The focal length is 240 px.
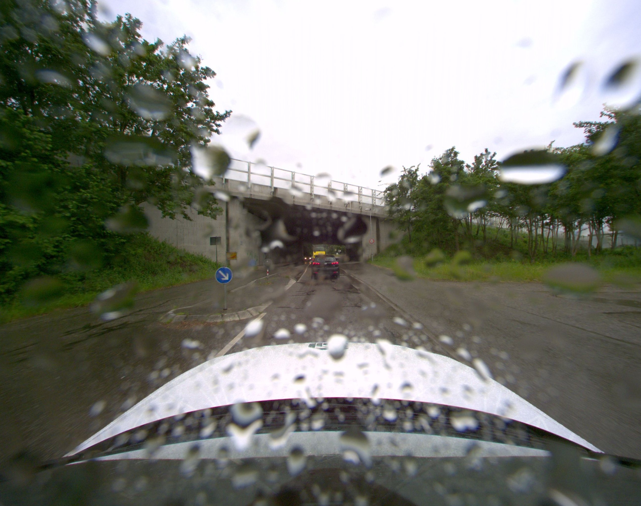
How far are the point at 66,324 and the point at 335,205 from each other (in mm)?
26473

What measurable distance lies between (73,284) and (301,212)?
2392cm

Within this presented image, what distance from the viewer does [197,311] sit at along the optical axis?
579 cm

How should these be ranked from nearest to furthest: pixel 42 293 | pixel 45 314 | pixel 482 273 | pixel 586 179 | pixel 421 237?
pixel 45 314 → pixel 42 293 → pixel 482 273 → pixel 586 179 → pixel 421 237

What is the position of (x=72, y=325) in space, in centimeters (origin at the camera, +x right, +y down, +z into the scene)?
(-865, 250, 822)

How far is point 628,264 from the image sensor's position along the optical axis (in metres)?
12.6

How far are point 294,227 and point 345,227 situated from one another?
379 inches

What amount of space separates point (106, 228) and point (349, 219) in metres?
28.8

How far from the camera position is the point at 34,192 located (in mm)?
8093

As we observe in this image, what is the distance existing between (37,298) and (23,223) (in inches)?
93.1

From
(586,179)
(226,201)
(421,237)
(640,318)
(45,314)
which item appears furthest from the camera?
(421,237)

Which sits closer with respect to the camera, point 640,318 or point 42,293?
point 640,318

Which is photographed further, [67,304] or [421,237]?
[421,237]

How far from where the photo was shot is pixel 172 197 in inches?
495

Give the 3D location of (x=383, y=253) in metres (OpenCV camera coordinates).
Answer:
(7.87, 0.23, 32.20)

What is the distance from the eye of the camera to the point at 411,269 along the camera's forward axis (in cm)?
1583

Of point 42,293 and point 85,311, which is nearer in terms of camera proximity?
point 85,311

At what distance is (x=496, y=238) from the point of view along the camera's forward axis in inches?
1502

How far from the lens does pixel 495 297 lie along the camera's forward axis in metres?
7.46

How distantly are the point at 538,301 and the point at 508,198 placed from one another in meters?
15.0

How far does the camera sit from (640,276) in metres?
10.1

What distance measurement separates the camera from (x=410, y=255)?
29.8 meters

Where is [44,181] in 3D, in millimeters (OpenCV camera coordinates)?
(-10232, -2530, 8736)
